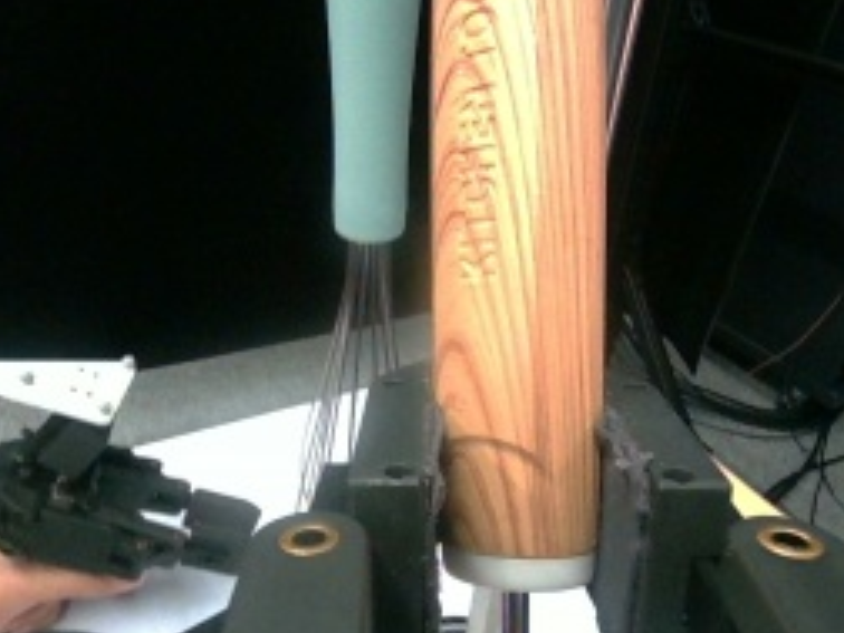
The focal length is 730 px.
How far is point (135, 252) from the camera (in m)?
1.312
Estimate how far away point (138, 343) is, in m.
1.418
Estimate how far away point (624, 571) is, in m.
0.081
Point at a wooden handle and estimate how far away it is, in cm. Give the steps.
Position in the image: (517, 45)
Edge pixels: (437, 289), (604, 289)
Span in pixels = 604 - 437 = 167 px
Actual span ≈ 2.1 cm
Distance = focal length * actual span / span in pixels = 730 * 2.1 / 167 = 9.2 cm
